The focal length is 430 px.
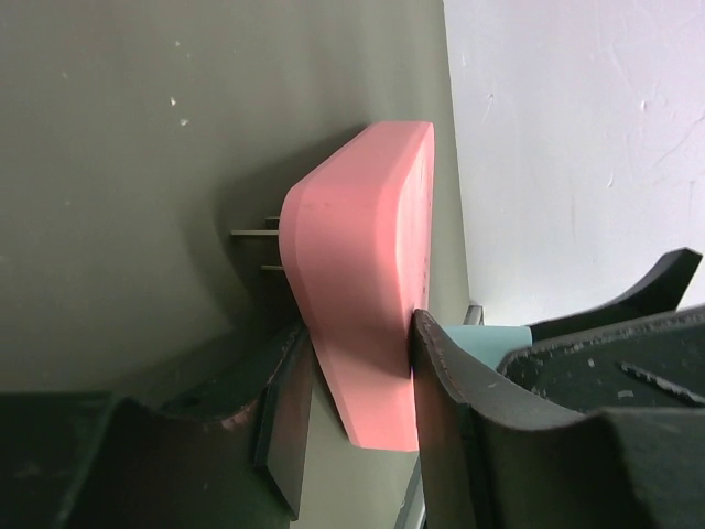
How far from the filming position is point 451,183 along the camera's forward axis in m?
0.399

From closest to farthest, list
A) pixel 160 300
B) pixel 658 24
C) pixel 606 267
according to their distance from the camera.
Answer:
pixel 160 300 < pixel 658 24 < pixel 606 267

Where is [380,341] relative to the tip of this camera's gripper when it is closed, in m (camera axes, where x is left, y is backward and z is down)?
(-0.006, 0.024, 0.003)

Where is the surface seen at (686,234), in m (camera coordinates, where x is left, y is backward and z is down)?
(-0.330, -0.427, -0.031)

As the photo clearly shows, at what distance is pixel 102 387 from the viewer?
8.8 centimetres

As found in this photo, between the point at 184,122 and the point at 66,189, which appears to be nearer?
the point at 66,189

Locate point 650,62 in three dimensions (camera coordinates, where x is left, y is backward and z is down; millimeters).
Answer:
(-260, -379, -181)

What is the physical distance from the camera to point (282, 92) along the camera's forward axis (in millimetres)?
148

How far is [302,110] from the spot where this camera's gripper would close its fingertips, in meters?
0.080

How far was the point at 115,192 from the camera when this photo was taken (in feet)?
0.297

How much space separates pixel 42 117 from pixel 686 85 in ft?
1.567

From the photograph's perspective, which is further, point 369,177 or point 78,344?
point 369,177

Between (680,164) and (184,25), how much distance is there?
459 millimetres

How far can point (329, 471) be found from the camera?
7.17 inches

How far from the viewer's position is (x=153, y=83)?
99 millimetres

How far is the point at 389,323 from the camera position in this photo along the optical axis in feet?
0.390

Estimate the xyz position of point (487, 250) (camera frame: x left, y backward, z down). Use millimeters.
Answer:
(-154, -513, -17)

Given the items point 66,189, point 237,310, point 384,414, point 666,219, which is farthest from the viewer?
point 666,219

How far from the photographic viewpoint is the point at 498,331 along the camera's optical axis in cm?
20.2

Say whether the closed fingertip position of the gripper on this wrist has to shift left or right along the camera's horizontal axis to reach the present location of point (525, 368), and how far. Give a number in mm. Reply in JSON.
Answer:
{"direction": "right", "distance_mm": 52}

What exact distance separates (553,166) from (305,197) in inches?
16.16

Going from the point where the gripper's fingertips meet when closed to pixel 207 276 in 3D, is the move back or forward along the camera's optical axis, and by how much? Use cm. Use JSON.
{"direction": "back", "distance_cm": 3.3}

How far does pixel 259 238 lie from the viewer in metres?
0.134

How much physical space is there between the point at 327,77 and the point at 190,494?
165mm

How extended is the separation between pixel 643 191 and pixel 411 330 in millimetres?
408

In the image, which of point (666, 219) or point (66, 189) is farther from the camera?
point (666, 219)

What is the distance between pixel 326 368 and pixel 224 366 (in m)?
0.034
